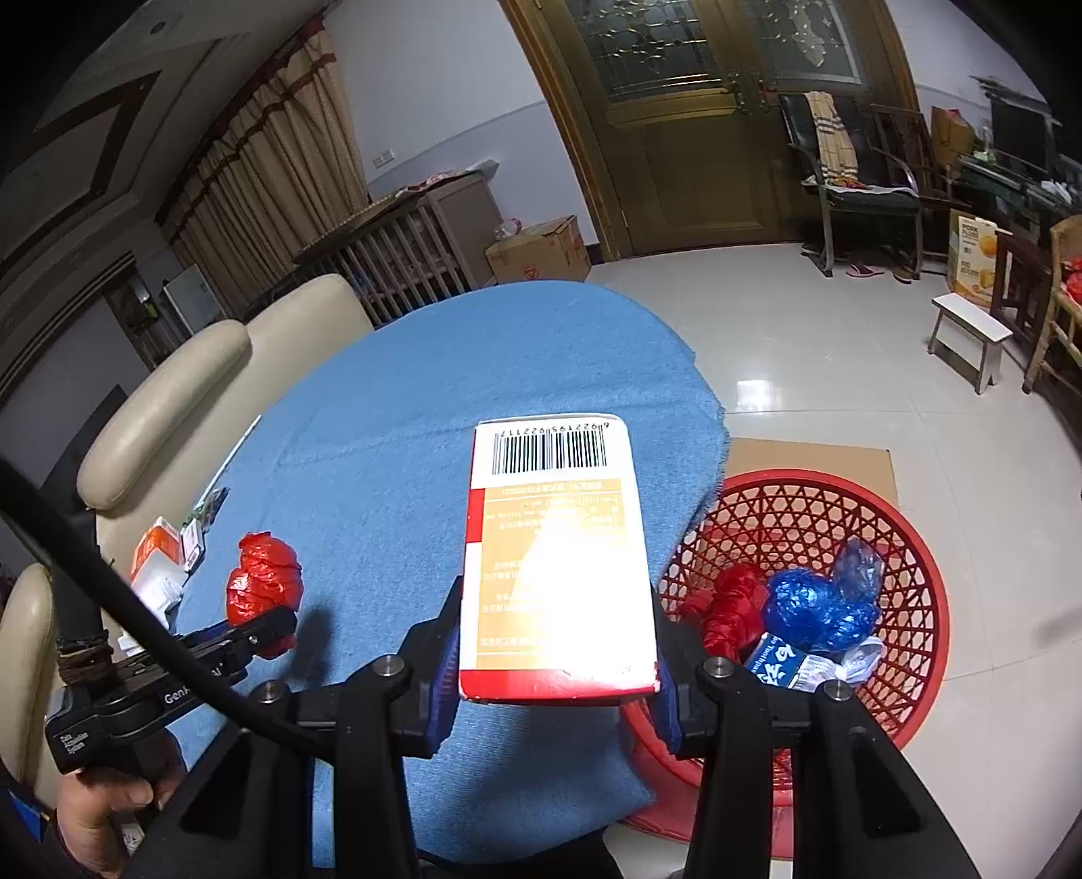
- Does moving the red-and-orange carton at pixel 558,555 to where the red basket at pixel 900,555 is mean moving it farther from the camera or closer to the camera?
- farther
- Based on the image, is the red-and-orange carton at pixel 558,555 less than 0.02 metres across? (Y/N)
- N
- What horizontal direction, left or right, takes the red-and-orange carton at pixel 558,555 to the red basket at pixel 900,555 in this picture?
- right
